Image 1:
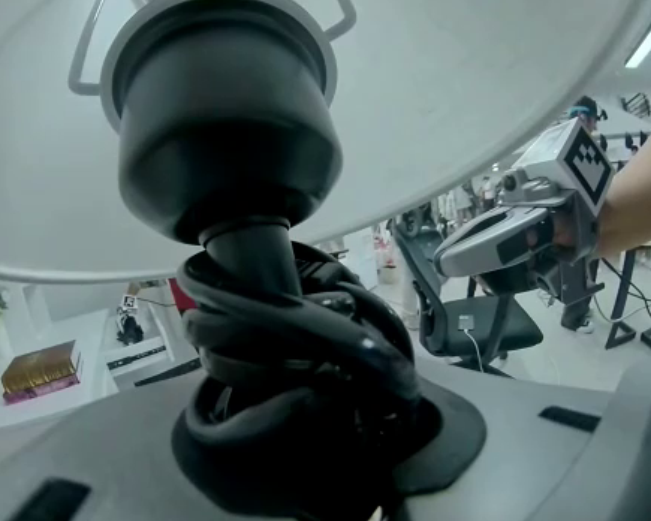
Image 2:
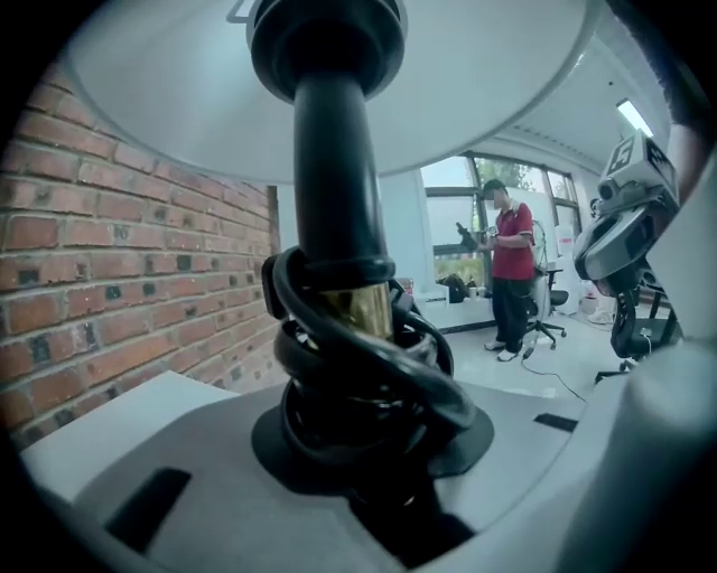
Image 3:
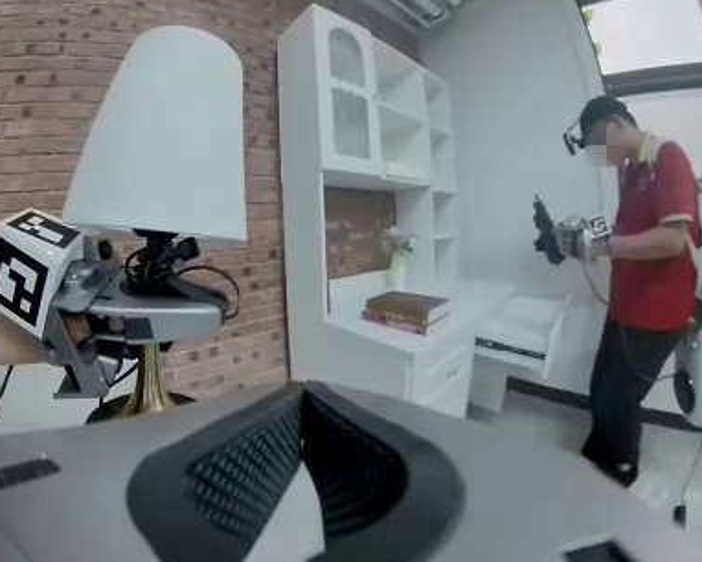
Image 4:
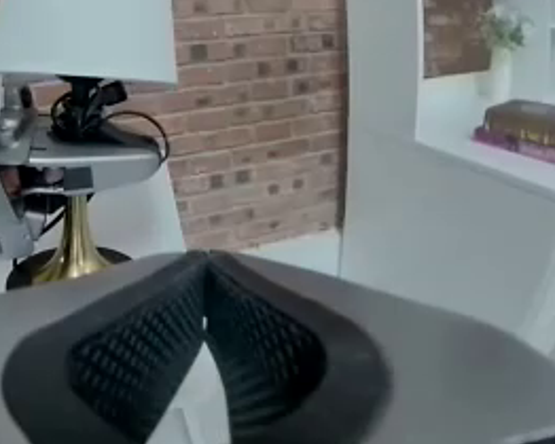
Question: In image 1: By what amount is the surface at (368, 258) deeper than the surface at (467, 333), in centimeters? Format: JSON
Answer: {"estimate_cm": 215.0}

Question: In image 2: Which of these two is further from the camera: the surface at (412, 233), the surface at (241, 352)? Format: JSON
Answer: {"estimate": "surface at (412, 233)"}

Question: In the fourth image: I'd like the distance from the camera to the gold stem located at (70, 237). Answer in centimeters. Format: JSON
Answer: {"estimate_cm": 24.1}

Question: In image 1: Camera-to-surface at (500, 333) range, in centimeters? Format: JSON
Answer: {"estimate_cm": 82.2}

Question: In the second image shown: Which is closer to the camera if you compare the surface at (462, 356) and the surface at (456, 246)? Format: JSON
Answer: {"estimate": "surface at (462, 356)"}

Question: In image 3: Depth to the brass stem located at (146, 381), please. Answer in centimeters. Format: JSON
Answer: {"estimate_cm": 19.9}

